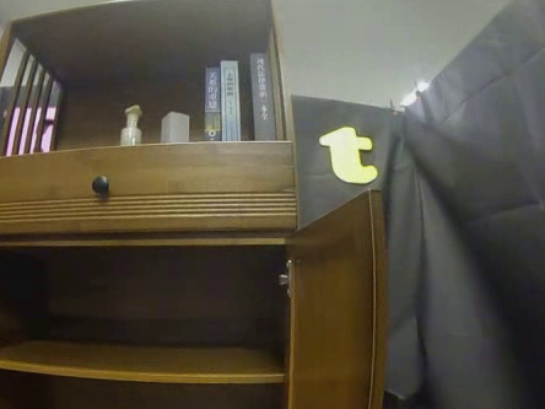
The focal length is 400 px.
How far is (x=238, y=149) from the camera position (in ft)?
1.88

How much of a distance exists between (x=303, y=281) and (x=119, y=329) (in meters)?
0.53

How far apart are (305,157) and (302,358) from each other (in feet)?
3.55

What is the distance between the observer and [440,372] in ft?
3.40

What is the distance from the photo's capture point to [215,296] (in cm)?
82.6

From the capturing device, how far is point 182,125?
838 mm

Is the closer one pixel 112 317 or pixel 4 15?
pixel 112 317

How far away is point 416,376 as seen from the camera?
1.14m

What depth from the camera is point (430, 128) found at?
52.28 inches

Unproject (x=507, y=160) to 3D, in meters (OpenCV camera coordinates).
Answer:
(0.610, -0.149, 0.891)

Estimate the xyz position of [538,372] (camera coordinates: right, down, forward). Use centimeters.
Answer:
(63.0, 39.0, 67.4)

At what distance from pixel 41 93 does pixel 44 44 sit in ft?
0.46

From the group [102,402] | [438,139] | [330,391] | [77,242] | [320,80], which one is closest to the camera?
[330,391]

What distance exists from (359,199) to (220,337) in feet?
2.04

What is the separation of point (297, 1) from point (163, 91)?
0.92 m

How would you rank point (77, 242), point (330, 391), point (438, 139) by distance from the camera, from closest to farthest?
point (330, 391) < point (77, 242) < point (438, 139)

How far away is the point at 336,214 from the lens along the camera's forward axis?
35.3cm

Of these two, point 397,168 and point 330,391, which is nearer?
point 330,391

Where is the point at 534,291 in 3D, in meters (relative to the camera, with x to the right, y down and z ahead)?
(0.617, 0.195, 0.749)

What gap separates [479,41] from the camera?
100.0 cm

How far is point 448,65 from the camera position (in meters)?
1.21

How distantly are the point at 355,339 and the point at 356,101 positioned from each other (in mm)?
1552

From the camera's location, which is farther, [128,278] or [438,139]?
[438,139]
